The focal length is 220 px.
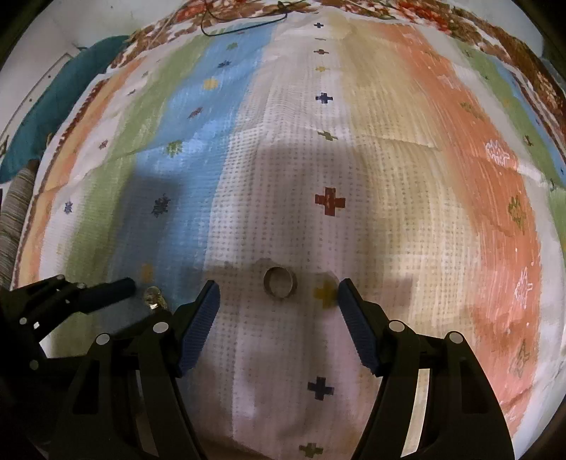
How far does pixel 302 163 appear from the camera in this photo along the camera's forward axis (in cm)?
14.7

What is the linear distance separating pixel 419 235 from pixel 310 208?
0.073m

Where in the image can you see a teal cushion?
(60, 113)

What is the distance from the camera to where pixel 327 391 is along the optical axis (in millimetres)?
99

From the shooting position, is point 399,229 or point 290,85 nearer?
point 399,229

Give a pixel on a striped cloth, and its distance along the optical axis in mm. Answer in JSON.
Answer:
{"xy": [388, 159], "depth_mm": 140}

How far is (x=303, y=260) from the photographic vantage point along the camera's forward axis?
0.127 meters

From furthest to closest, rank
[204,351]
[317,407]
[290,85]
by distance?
[290,85], [204,351], [317,407]

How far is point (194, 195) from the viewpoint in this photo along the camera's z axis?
0.158 metres

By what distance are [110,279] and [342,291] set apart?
193 mm

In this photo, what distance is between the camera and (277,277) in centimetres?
12.6

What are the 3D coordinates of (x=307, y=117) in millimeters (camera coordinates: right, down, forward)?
(21, -96, 165)

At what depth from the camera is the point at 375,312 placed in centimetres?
8.3

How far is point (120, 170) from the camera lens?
0.189 m

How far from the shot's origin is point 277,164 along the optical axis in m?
0.151

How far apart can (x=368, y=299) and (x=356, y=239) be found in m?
0.036

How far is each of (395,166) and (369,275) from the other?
0.081m

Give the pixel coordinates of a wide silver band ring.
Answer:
(279,282)

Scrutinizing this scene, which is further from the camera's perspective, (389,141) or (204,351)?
(389,141)

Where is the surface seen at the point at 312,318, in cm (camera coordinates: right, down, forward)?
(1.7, 4.9, 11.5)
